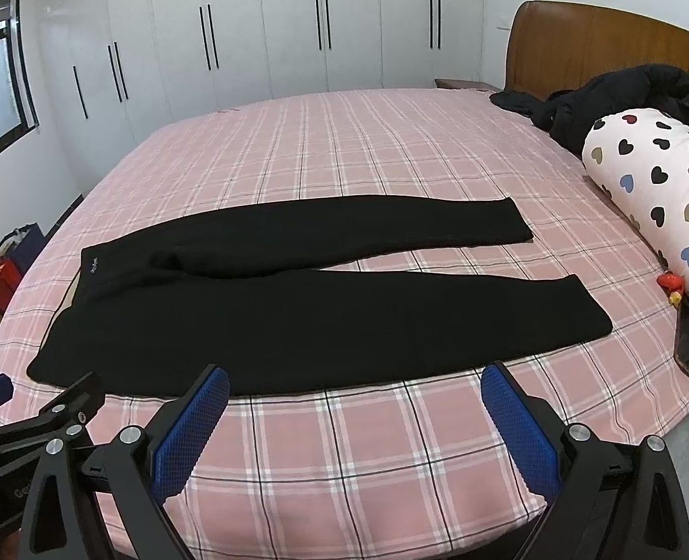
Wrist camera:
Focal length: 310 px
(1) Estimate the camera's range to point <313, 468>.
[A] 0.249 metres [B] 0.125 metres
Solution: [A] 0.249 metres
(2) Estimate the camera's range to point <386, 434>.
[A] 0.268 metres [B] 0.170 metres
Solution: [A] 0.268 metres
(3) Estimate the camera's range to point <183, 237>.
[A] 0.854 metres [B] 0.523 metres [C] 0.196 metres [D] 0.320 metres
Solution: [B] 0.523 metres
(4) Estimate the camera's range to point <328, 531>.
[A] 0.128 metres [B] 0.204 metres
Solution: [B] 0.204 metres
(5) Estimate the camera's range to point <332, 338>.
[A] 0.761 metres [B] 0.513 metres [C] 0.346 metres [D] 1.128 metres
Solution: [C] 0.346 metres
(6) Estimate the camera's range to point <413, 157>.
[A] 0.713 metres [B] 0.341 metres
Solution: [A] 0.713 metres
